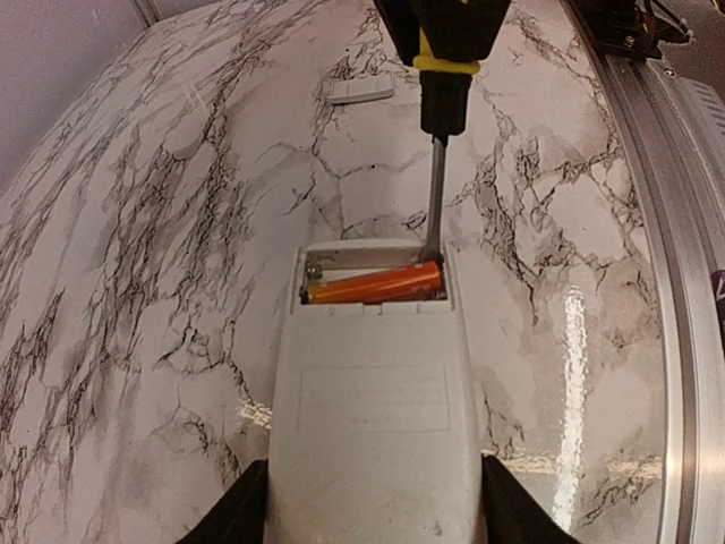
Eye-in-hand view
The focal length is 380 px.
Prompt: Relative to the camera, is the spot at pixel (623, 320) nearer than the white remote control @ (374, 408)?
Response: nope

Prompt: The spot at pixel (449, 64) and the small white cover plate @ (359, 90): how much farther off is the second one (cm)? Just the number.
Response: 17.4

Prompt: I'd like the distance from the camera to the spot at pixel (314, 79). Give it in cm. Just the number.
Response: 29.0

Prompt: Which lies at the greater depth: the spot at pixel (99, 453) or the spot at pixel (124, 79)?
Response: spot at pixel (124, 79)

